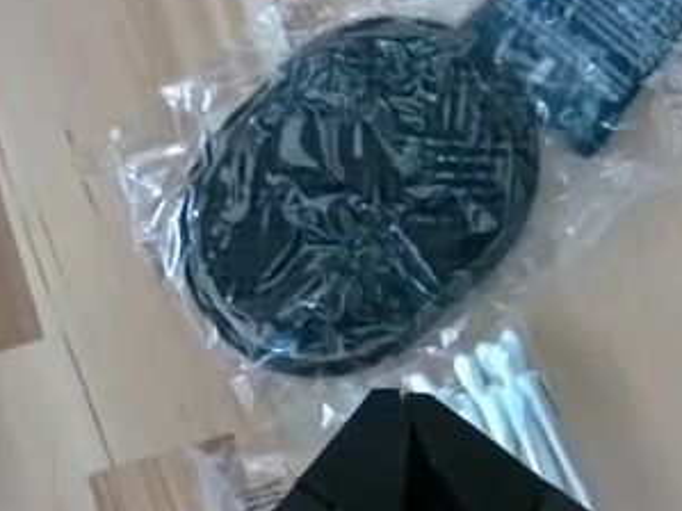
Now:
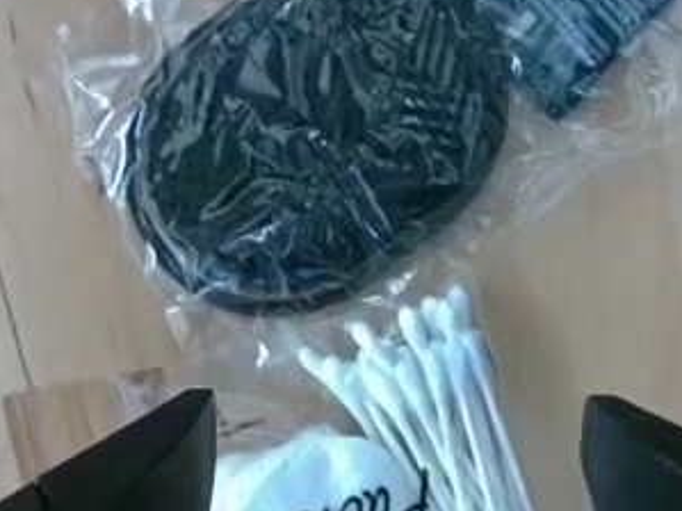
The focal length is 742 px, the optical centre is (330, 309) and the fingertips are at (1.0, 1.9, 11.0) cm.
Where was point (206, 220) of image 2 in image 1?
[261, 291]
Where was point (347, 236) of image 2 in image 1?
[396, 292]
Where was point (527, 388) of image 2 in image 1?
[591, 424]
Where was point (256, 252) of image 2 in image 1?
[310, 317]
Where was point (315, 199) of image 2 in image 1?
[361, 260]
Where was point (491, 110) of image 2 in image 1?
[522, 156]
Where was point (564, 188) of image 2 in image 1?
[605, 222]
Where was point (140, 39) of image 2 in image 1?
[183, 129]
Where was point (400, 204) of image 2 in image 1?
[444, 256]
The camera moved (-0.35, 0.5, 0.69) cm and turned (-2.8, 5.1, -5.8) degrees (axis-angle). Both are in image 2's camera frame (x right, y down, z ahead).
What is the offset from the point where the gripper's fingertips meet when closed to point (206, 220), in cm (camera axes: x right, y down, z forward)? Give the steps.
Match in image 1: (261, 291)
Lens distortion: small
Corrected for the turn = (261, 291) rotated by (2.8, -5.1, 5.8) degrees = (198, 244)
Disparity in y = 244 - 220 = 24 px
Pixels from centre = 244 - 309 = -65 px
Depth = (focal length * move down - pixels from centre * move ahead) / disparity = (742 * 0.5 - (-65) * 0.69) / 24 = (371 - (-44.85)) / 24 = 415.85 / 24 = 17.3 cm
Right of the camera = (x - centre x) * depth / focal length = (206 - 330) * 17.3 / 742 = -2.9 cm
Down from the camera = (y - centre y) * depth / focal length = (220 - 309) * 17.3 / 742 = -2.1 cm
From the fingertips = (right, down, depth) - fingertips = (-2.9, -2.1, 17.3) - (1.0, 1.9, 11.0) = (-3.9, -4.0, 6.3) cm
Would closing now pinch that exact spot? no
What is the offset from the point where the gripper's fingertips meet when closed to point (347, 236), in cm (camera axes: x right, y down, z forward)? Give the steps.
Match in image 1: (396, 292)
Lens distortion: small
Corrected for the turn = (396, 292) rotated by (2.8, -5.1, 5.8) degrees = (333, 259)
Disparity in y = 259 - 236 = 23 px
Pixels from centre = 259 - 309 = -50 px
Depth = (focal length * move down - pixels from centre * move ahead) / disparity = (742 * 0.5 - (-50) * 0.69) / 23 = (371 - (-34.5)) / 23 = 405.5 / 23 = 17.6 cm
Right of the camera = (x - centre x) * depth / focal length = (347 - 330) * 17.6 / 742 = 0.4 cm
Down from the camera = (y - centre y) * depth / focal length = (236 - 309) * 17.6 / 742 = -1.7 cm
From the fingertips = (right, down, depth) - fingertips = (0.4, -1.7, 17.6) - (1.0, 1.9, 11.0) = (-0.6, -3.6, 6.6) cm
Would closing now pinch that exact spot? no
